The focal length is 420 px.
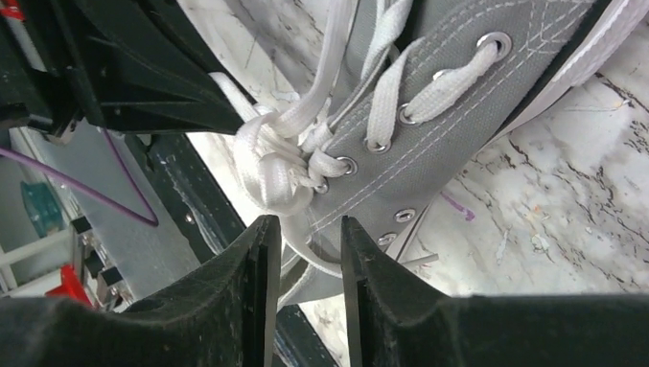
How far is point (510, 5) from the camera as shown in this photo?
0.109 metres

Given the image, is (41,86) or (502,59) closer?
(502,59)

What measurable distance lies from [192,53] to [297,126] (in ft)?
0.241

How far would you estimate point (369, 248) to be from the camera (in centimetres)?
10.7

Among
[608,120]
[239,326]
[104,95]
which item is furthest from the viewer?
[104,95]

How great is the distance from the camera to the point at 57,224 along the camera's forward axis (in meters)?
1.941

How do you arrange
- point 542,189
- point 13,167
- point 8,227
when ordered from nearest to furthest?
point 542,189
point 8,227
point 13,167

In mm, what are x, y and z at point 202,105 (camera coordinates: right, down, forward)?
(-61, -39, 208)

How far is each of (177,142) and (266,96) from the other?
0.158 meters

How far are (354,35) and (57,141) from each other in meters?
0.148

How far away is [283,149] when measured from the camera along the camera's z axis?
0.154 metres

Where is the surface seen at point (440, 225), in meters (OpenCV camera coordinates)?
(0.059, 0.021, 0.214)

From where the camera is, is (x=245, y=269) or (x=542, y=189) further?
(x=542, y=189)

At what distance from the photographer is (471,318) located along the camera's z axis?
3.3cm

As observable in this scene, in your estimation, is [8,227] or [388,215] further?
[8,227]

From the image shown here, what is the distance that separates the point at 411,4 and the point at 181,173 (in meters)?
0.332

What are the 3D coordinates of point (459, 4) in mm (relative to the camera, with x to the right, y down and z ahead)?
(38, -51, 116)

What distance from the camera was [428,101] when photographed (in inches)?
5.06

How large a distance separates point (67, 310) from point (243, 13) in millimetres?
253

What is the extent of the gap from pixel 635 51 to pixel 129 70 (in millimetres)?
199

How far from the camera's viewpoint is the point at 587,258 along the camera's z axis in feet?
0.551

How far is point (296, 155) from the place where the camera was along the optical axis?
15.6cm

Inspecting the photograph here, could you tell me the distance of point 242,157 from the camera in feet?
0.506
